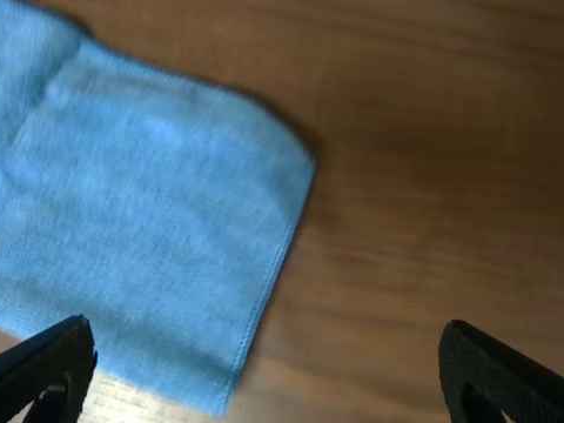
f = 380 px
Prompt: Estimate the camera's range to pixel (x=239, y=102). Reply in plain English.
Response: Its depth is about 19.4 cm.

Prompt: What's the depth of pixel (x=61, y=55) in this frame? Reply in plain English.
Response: Maybe 20.1 cm.

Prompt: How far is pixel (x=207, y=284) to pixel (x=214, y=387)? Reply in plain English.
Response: They're about 5.1 cm apart.

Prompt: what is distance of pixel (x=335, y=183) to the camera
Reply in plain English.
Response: About 19.6 cm from the camera.

